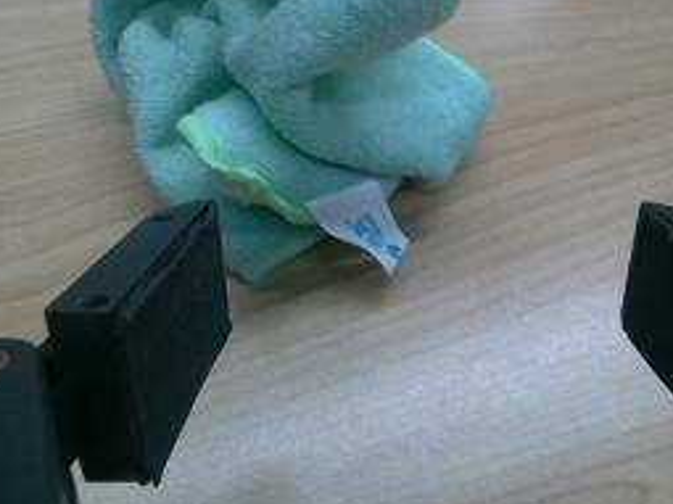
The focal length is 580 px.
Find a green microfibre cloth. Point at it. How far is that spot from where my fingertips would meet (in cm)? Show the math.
Where the fingertips would meet: pixel (415, 220), depth ~ 10.8 cm
Green microfibre cloth: pixel (286, 85), depth ~ 13.7 cm
Forward = object depth - fingertip depth = 13.7 - 10.8 = 2.9 cm
Right of the fingertips ~ -3.0 cm
Down from the fingertips ~ -3.4 cm
Straight-line distance = sqrt(forward**2 + right**2 + down**2) = sqrt(2.9**2 + (-3.0)**2 + (-3.4)**2) = 5.4 cm
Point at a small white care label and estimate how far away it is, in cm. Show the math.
Position in the image: (354, 215)
Edge pixels: (348, 240), (382, 193)
Size in the image = sqrt((382 - 348)**2 + (240 - 193)**2) = 58 px
Actual size ~ 1.7 cm
Distance from the camera = focal length * actual size / size in the image = 580 * 1.7 / 58 = 17.0 cm
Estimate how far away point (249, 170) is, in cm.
13.5
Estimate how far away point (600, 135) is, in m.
0.227
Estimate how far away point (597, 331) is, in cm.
17.3
